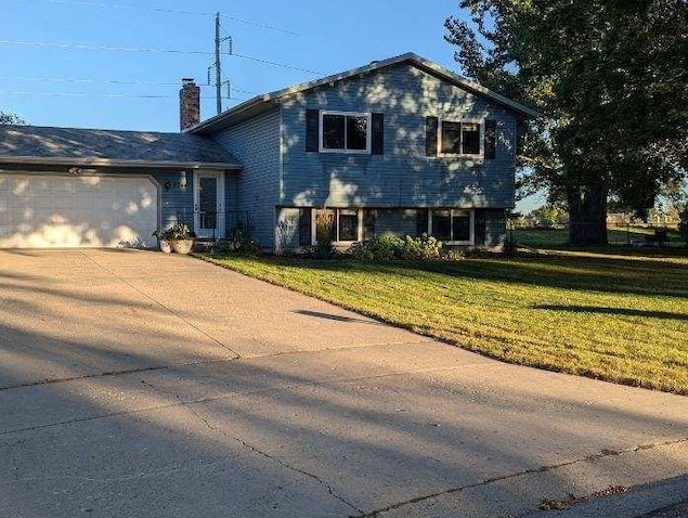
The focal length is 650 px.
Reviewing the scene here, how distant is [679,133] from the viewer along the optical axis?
21.1 metres

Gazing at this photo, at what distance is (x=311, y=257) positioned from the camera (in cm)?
1886

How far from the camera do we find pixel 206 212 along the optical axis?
821 inches

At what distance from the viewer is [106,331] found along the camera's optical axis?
8495 millimetres

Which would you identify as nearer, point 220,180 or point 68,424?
point 68,424

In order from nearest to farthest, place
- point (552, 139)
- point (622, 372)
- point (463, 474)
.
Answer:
point (463, 474) → point (622, 372) → point (552, 139)

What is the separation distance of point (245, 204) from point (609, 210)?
30.6 metres

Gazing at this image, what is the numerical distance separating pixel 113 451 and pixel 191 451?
549 millimetres

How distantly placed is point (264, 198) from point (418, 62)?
6.22 metres

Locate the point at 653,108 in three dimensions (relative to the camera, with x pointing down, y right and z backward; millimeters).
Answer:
(-4355, 8899, -19691)

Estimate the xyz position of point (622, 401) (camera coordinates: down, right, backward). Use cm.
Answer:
(129, 250, -618)

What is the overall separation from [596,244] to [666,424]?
2795 cm

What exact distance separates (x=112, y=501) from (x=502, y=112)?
2040 centimetres

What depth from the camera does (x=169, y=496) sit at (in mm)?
3848

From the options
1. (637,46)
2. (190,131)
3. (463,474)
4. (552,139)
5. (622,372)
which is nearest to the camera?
(463,474)

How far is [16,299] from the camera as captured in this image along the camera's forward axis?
10310mm

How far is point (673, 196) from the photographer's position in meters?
30.8

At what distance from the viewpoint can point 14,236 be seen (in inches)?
714

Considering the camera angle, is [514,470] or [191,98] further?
[191,98]

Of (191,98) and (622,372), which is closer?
(622,372)

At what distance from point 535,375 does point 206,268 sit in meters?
9.74

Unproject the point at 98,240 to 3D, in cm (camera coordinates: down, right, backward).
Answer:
(-58, -746, -1924)

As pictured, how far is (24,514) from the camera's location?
3564mm
